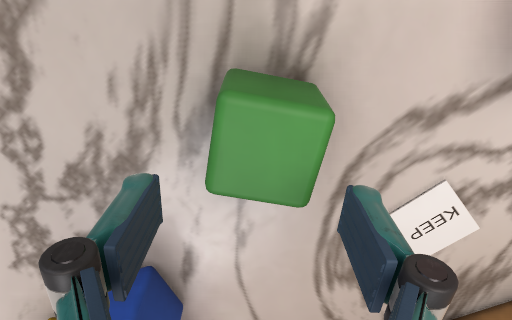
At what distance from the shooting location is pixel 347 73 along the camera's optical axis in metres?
0.20

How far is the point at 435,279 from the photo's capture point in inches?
3.55

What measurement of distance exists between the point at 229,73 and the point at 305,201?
84 mm

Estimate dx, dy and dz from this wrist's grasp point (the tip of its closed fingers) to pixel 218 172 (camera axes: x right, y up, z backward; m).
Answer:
(-0.018, 0.015, -0.033)

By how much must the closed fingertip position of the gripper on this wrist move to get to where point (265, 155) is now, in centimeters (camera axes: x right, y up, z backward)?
(0.7, 2.4, -2.9)

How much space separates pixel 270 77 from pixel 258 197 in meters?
0.07

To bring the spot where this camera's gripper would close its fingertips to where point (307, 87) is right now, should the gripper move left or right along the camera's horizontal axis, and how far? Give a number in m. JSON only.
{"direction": "right", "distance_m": 0.032}

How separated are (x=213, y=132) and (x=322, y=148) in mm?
55

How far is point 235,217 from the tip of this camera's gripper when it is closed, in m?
0.12

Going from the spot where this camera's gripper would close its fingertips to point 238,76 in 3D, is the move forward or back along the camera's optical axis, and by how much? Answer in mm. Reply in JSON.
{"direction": "forward", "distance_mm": 44}

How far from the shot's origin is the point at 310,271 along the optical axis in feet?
0.93

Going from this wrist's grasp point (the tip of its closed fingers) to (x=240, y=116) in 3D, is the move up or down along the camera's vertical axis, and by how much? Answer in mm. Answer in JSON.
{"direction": "up", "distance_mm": 43}

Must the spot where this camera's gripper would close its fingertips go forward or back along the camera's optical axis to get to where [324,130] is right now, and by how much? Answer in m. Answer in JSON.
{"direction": "forward", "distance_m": 0.023}

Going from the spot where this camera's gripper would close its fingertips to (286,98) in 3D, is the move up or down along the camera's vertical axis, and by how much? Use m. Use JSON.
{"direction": "up", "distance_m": 0.052}

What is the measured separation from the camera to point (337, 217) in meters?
0.26

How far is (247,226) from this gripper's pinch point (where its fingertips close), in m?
0.13

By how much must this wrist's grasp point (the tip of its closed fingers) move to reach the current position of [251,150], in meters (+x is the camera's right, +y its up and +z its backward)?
(-0.001, 0.027, -0.028)

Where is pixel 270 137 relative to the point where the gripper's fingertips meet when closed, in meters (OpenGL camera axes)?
(0.009, 0.033, -0.024)

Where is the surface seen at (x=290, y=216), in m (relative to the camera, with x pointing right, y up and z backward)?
(0.027, -0.045, -0.256)

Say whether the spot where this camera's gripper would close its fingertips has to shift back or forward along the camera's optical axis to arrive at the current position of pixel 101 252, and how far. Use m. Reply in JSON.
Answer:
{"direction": "back", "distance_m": 0.034}
